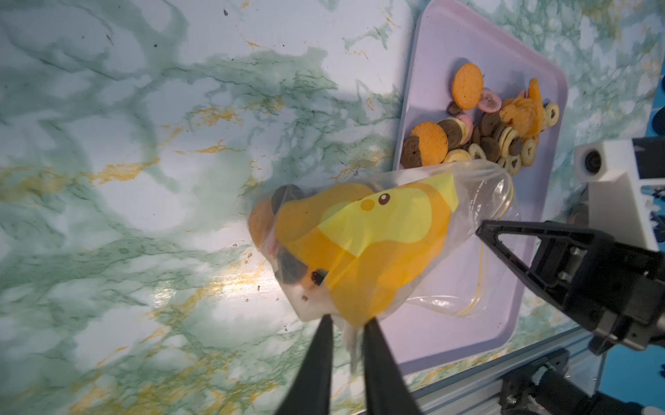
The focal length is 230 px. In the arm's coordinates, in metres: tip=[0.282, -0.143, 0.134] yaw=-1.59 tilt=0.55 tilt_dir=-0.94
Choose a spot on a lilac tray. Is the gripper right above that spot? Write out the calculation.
Lilac tray: at (433, 339)
Going straight down, the gripper lands at: (281, 236)
Offset right in the image ≈ 0.189 m
Offset up in the image ≈ -0.157 m
Image right, in the arm's axes = (cos(yaw), sin(yaw)) = (cos(-1.59), sin(-1.59)) = (-0.019, -1.000)
Image up, in the arm's axes = (-sin(yaw), cos(yaw)) = (1.000, -0.019)
Move = offset right · image right + offset up · image up = 0.189 · (-0.019, -1.000) + (-0.157) · (1.000, -0.019) = (-0.161, -0.186) m
Goal = tip + move = (0.282, -0.143) + (-0.161, -0.186) = (0.121, -0.329) m
Distance to move = √((-0.161)² + (-0.186)²) = 0.246 m
Lined up (within 0.02 m)? 0.246 ≥ 0.02, so no
